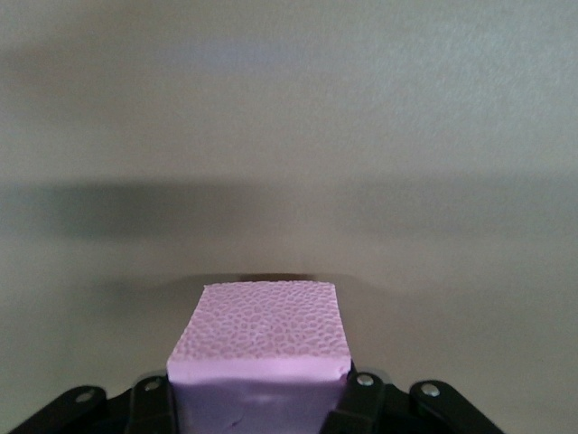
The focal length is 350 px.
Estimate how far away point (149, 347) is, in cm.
20.6
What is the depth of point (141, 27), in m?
0.165
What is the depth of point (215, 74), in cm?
16.8
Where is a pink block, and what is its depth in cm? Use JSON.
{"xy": [259, 363], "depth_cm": 10.8}
